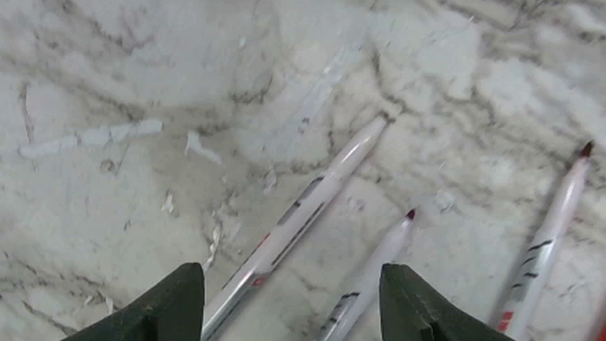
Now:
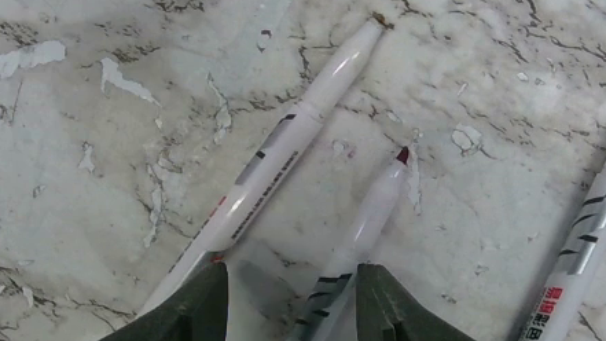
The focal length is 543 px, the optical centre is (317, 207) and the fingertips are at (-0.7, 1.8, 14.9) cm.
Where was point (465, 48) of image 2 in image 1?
[444, 138]
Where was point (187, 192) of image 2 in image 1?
[240, 231]
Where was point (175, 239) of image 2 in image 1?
[227, 266]
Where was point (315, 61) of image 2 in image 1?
[339, 141]
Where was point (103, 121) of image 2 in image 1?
[184, 176]
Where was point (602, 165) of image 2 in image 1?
[541, 224]
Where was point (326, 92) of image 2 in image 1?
[346, 163]
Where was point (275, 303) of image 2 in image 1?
[299, 318]
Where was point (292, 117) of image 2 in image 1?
[321, 179]
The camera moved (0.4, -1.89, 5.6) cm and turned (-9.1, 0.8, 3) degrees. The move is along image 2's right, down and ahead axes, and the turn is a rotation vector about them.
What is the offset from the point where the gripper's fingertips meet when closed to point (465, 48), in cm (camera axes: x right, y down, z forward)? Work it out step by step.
Match in image 1: (444, 138)
Lens distortion: small
With the camera's turn undone = (444, 138) rotated by (9.1, -0.8, -3) degrees = (434, 42)
Disparity in x = 434 − 465 = -31 px
Pixels from centre = 434 − 317 = 117 px
Depth = (focal length × move right − pixels from centre × move ahead) ÷ disparity = (543 × 0.4 − 117 × 5.6) ÷ (-31) = (217.2 − 655.2) ÷ (-31) = -438 ÷ (-31) = 14.1 cm
Right of the camera = (x − centre x) × depth ÷ focal length = (465 − 317) × 14.1 ÷ 543 = 3.8 cm
Down from the camera = (y − centre y) × depth ÷ focal length = (48 − 207) × 14.1 ÷ 543 = -4.1 cm
From the fingertips = (right, down, depth) − fingertips = (3.8, -4.1, 14.1) − (-0.7, 1.8, 14.9) = (4.5, -5.9, -0.8) cm
Would closing now pinch that exact spot? no
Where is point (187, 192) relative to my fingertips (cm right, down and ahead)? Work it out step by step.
Match in image 1: (240, 231)
Lens distortion: small
With the camera's turn undone = (240, 231) rotated by (9.1, -0.8, -3) degrees = (231, 149)
Disparity in x = 231 − 187 = 44 px
Pixels from centre = 231 − 317 = -86 px
Depth = (focal length × move right − pixels from centre × move ahead) ÷ disparity = (543 × 0.4 − (-86) × 5.6) ÷ 44 = (217.2 − (-481.6)) ÷ 44 = 698.8 ÷ 44 = 15.9 cm
Right of the camera = (x − centre x) × depth ÷ focal length = (187 − 317) × 15.9 ÷ 543 = -3.8 cm
Down from the camera = (y − centre y) × depth ÷ focal length = (192 − 207) × 15.9 ÷ 543 = -0.4 cm
From the fingertips = (right, down, depth) − fingertips = (-3.8, -0.4, 15.9) − (-0.7, 1.8, 14.9) = (-3.1, -2.2, 1.0) cm
Would closing now pinch that exact spot? no
